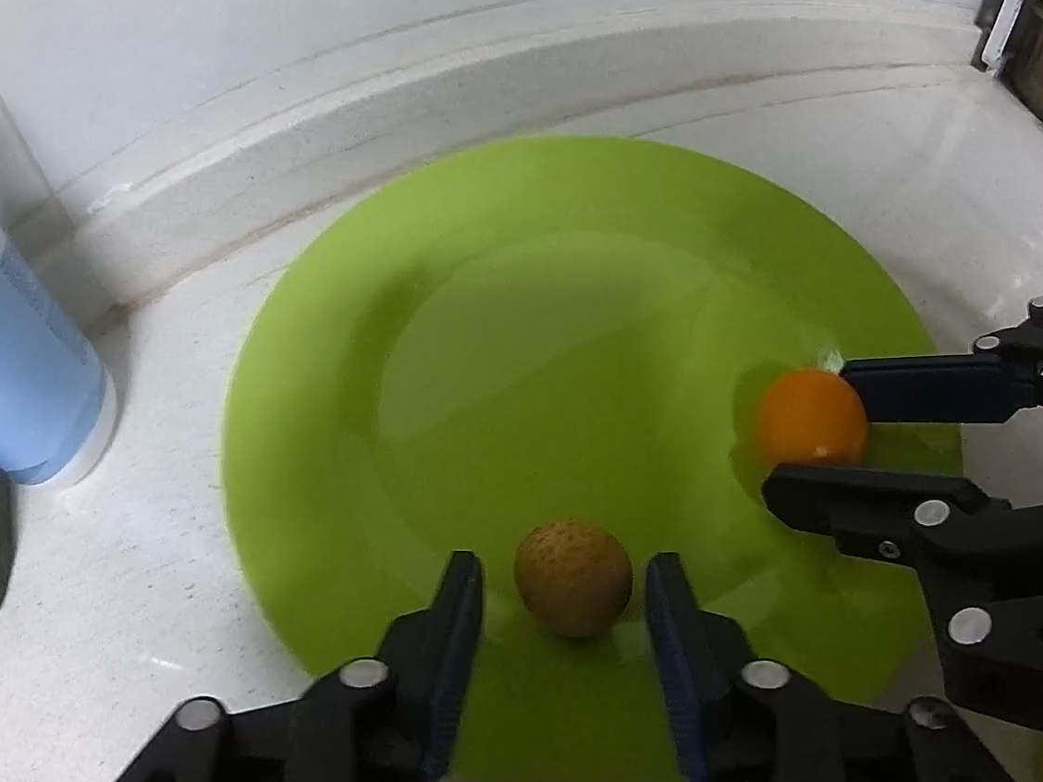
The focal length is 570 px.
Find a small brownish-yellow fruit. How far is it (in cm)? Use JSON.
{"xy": [573, 579], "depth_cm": 11.4}
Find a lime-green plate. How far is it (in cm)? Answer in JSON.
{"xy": [571, 315], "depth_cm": 18.1}
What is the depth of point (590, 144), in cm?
20.5
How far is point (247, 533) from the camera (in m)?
0.127
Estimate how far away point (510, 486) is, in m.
0.151
